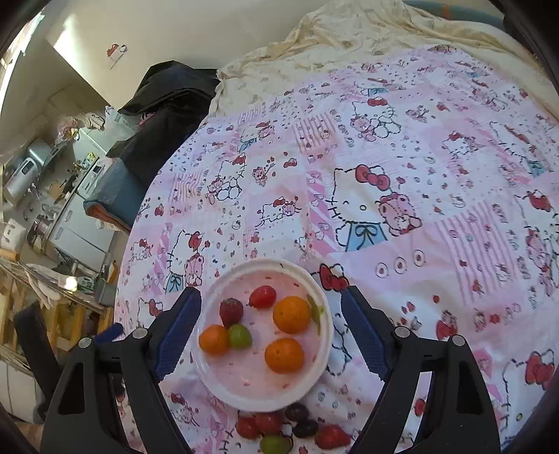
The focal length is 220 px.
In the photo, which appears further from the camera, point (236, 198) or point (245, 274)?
point (236, 198)

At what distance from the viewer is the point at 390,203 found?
0.775ft

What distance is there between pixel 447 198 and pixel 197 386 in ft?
1.34

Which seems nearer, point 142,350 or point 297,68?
point 142,350

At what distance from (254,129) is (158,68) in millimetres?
1025

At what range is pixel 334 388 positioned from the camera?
17.1cm

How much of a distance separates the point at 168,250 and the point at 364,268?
0.37 metres

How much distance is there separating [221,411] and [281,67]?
1154 millimetres

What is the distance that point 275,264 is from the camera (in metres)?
0.28

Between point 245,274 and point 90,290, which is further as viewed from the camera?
point 90,290

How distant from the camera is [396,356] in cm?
6.0

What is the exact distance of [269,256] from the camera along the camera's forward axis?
0.29 meters

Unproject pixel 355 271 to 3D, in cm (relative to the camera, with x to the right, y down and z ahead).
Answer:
(9.2, 4.3, 21.9)

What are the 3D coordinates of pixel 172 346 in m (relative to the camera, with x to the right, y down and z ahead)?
(-0.042, 0.048, 0.075)

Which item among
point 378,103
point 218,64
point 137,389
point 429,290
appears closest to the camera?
point 137,389

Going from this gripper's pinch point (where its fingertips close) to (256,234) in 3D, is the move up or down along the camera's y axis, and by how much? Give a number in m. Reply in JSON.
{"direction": "up", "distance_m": 0.034}

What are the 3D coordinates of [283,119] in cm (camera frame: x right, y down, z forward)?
(3.2, -27.5, 47.7)

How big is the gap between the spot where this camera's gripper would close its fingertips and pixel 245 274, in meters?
0.17

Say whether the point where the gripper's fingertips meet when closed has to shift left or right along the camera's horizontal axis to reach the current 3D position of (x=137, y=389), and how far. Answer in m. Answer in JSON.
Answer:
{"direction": "left", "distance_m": 0.042}

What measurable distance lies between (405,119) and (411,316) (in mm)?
318

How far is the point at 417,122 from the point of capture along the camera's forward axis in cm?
27.0

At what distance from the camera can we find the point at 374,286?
0.671 ft

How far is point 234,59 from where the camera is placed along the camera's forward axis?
1058 mm

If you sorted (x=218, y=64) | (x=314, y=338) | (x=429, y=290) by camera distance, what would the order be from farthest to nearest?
(x=218, y=64), (x=314, y=338), (x=429, y=290)

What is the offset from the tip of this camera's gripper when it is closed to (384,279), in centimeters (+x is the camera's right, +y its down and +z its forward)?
(11.9, 1.3, 7.2)

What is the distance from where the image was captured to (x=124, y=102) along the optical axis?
1119 millimetres

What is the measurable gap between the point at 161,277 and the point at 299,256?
10.97 inches
